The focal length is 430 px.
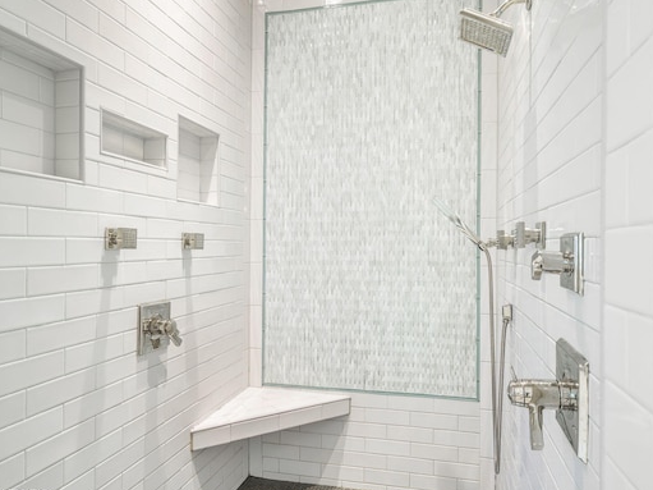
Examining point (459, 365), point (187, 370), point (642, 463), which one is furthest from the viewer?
point (459, 365)

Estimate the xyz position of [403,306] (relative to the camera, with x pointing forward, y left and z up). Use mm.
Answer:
(2255, -410, -327)

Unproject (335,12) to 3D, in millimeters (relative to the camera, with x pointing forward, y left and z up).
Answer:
(2336, -51, 1268)

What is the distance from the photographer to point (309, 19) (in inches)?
93.5

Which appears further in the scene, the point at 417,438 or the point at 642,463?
the point at 417,438

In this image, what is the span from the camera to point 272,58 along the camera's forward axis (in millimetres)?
2430

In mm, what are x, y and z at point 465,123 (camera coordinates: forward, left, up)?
(2183, -722, 627)

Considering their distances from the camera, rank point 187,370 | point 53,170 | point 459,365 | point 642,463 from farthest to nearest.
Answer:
point 459,365 > point 187,370 > point 53,170 > point 642,463

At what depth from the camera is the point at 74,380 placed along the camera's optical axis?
129cm

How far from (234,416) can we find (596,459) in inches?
66.9

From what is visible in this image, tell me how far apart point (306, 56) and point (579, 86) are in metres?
1.85

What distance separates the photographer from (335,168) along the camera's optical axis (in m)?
2.34

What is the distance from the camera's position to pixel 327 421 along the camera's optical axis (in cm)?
235

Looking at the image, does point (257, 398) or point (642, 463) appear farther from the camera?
point (257, 398)

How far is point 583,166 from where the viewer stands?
2.52 feet

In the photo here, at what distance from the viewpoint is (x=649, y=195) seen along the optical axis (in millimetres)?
440

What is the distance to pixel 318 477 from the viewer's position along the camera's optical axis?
2.33 m

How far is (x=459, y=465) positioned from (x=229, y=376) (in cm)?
127

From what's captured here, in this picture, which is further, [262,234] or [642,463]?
[262,234]

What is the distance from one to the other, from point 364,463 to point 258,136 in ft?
6.22

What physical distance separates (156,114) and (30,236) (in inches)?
28.5

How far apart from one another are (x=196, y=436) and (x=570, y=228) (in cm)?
174

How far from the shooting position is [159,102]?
5.52 ft
